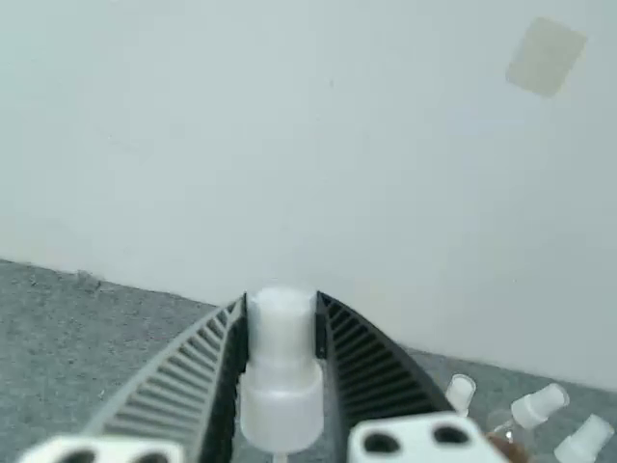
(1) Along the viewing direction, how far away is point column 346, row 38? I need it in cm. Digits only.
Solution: 41.2
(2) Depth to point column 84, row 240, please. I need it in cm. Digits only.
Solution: 54.8
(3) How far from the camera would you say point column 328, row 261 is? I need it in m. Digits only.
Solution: 0.538
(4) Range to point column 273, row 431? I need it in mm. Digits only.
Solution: 130
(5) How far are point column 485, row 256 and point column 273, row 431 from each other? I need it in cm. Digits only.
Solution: 45.9
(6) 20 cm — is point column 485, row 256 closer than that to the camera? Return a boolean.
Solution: false
